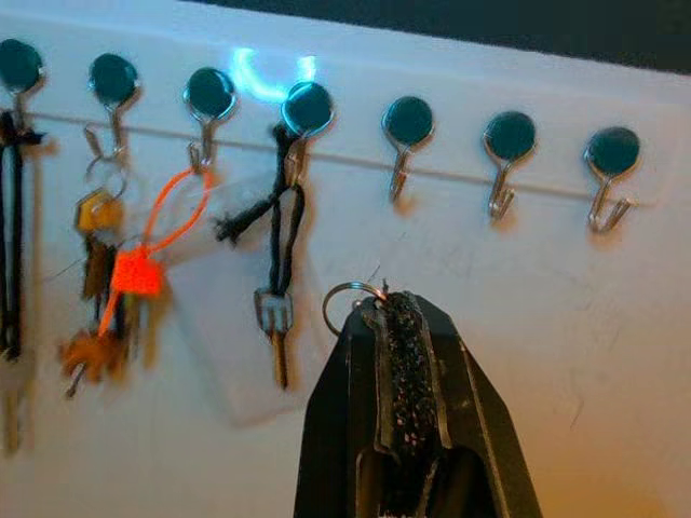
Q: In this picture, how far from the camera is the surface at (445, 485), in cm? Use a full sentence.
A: The distance from the camera to the surface at (445, 485) is 6.8 centimeters.
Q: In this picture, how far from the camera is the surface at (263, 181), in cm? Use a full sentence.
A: The distance from the camera to the surface at (263, 181) is 18.6 centimeters.
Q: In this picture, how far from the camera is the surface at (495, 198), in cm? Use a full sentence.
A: The distance from the camera to the surface at (495, 198) is 17.9 centimeters.
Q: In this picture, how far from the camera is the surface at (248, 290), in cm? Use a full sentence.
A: The distance from the camera to the surface at (248, 290) is 19.2 centimeters.
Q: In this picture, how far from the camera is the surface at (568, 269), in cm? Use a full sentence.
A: The distance from the camera to the surface at (568, 269) is 18.1 centimeters.
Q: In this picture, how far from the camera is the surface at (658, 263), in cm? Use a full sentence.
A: The distance from the camera to the surface at (658, 263) is 17.7 centimeters.
